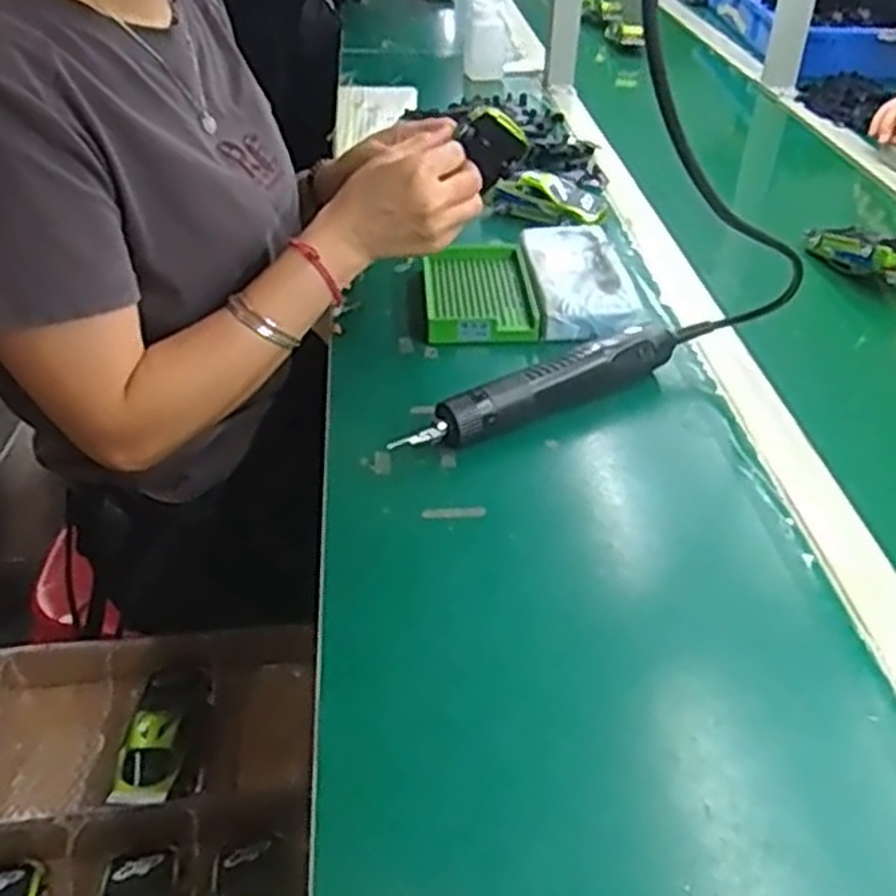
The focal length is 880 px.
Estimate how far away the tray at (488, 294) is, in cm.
76.9
